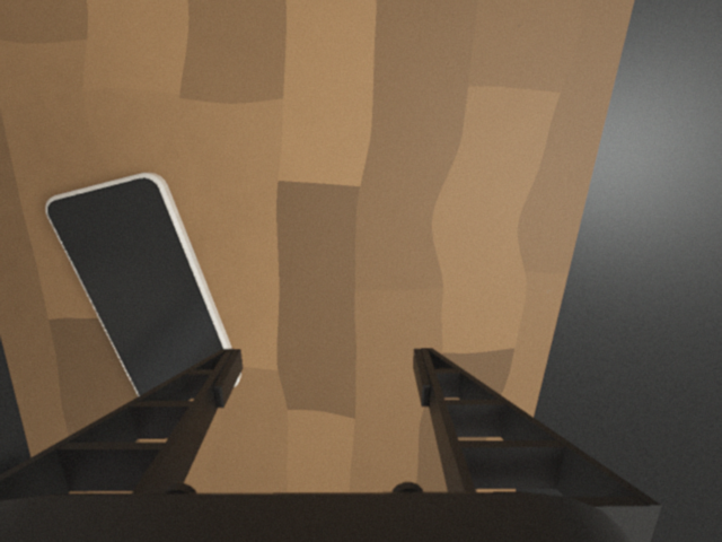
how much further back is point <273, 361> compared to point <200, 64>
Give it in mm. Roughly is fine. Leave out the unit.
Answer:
59
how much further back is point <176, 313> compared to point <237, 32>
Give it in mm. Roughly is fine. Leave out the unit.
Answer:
41
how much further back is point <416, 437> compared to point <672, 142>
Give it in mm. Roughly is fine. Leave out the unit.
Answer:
62
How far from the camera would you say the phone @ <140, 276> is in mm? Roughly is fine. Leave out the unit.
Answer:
240
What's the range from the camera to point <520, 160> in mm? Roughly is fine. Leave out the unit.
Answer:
232
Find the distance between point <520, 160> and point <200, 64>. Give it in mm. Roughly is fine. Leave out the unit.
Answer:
179
